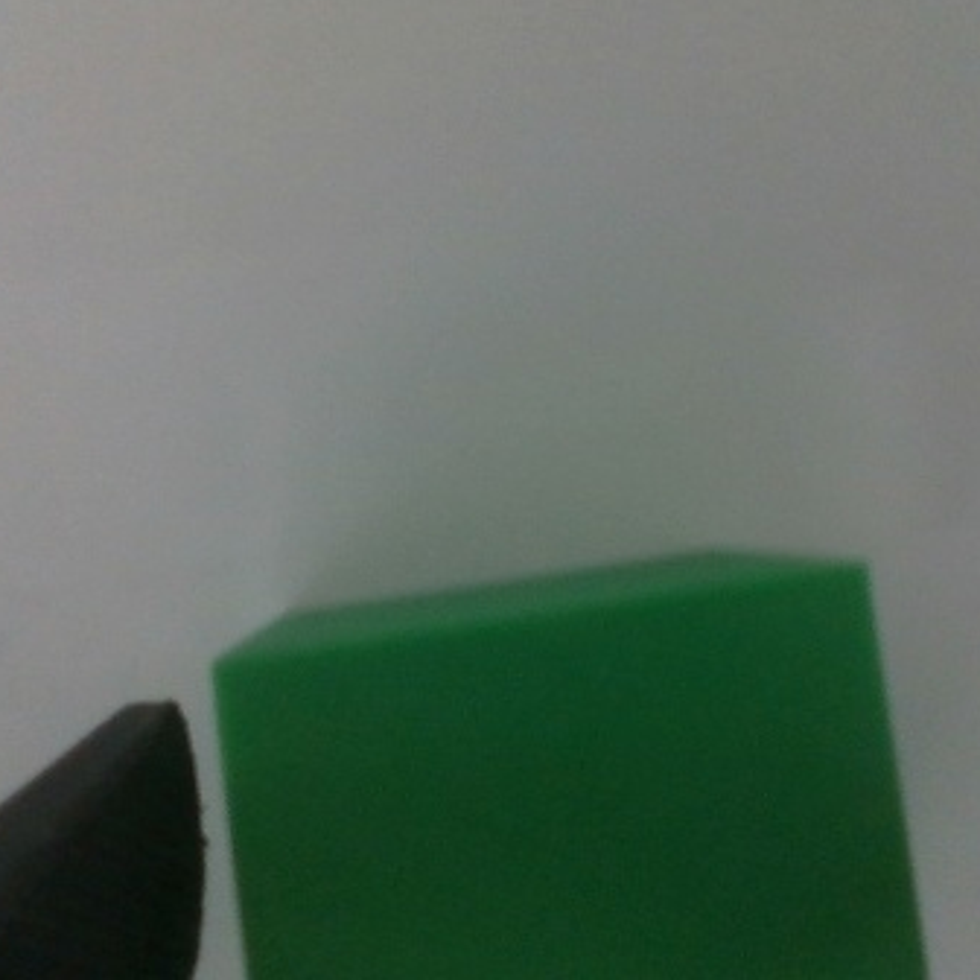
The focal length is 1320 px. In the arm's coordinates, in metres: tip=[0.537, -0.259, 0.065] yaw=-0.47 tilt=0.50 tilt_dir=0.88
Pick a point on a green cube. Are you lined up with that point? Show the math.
Green cube: at (570, 786)
Spot straight below the gripper: (624, 778)
Error right in the picture ≈ -0.006 m
Error up in the picture ≈ 0.000 m
Picture right, in the arm's axes = (cos(yaw), sin(yaw)) = (cos(-0.47), sin(-0.47)) = (0.892, -0.453)
Picture up, in the arm's axes = (-sin(yaw), cos(yaw)) = (0.453, 0.892)
Move = error right * picture right + error up * picture up = -0.006 * (0.892, -0.453) + 0.000 * (0.453, 0.892) = (-0.005, 0.003) m
New position = tip + move = (0.537, -0.259) + (-0.005, 0.003) = (0.532, -0.256) m
Distance to move = sqrt((-0.005)^2 + 0.003^2) = 0.006 m
Lined up (within 0.02 m)? 0.006 < 0.02, so yes
